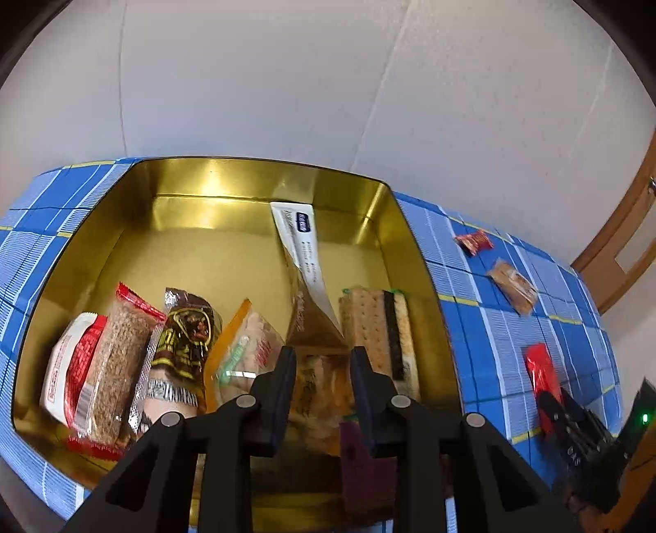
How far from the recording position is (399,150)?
32.7 cm

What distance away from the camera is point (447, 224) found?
32.8 centimetres

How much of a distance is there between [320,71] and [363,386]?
346mm

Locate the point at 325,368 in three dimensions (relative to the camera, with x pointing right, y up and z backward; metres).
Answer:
(0.001, -0.048, -0.143)

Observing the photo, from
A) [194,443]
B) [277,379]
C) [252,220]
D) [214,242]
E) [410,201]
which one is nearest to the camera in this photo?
[194,443]

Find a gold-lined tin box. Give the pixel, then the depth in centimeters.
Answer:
(193,185), 23.1 centimeters

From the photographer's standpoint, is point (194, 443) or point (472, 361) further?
point (472, 361)

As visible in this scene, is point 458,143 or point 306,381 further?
point 458,143

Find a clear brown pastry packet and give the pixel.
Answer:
[320,390]

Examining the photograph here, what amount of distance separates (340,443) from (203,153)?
1.321 feet

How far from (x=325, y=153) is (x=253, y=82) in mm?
151

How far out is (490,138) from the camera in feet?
0.937

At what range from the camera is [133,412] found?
10.3cm

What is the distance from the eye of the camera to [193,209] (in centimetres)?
23.2

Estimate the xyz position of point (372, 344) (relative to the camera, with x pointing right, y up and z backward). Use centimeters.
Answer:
(3.3, -3.9, -16.5)

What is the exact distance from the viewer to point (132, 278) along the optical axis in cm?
17.1

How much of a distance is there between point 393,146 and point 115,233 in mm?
371

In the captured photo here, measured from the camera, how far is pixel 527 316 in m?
0.260

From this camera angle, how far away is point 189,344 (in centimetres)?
12.6

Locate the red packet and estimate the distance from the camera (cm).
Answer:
[474,242], 29.4 cm

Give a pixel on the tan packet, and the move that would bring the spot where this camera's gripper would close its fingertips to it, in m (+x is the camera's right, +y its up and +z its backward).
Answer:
[515, 285], offset (0.243, 0.036, -0.123)
